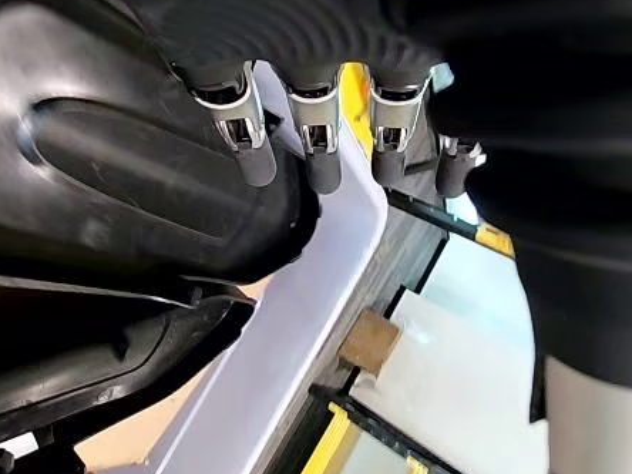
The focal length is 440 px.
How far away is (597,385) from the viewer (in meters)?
0.06

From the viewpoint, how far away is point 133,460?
428mm

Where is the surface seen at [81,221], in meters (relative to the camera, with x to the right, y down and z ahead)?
(-0.120, -0.007, 0.240)

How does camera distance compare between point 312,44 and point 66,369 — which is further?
point 66,369

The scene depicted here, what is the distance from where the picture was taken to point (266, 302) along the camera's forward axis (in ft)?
1.51

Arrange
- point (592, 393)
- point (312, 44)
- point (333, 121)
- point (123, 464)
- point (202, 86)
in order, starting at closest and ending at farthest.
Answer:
point (592, 393) < point (312, 44) < point (202, 86) < point (333, 121) < point (123, 464)

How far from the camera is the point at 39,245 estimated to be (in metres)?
0.23

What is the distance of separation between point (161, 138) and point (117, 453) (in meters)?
0.31

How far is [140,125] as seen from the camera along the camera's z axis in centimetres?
24.0

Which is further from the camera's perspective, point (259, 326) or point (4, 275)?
point (259, 326)

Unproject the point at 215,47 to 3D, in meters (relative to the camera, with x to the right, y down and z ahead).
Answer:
(-0.019, -0.036, 0.092)

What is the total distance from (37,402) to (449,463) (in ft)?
4.74

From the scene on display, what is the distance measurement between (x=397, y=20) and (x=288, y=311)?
416 millimetres

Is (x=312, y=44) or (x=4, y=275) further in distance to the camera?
(x=4, y=275)

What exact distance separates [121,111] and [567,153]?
223 millimetres

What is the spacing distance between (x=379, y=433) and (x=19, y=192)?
1378 millimetres

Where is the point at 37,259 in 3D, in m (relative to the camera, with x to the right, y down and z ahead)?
(-0.138, 0.012, 0.232)

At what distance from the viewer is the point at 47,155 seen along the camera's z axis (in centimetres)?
21.5

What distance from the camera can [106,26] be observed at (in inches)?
8.30

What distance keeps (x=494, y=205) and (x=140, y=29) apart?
21.1cm

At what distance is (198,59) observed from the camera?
0.10 metres

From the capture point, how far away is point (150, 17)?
0.09 metres

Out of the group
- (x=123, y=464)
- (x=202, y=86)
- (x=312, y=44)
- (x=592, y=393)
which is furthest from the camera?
(x=123, y=464)
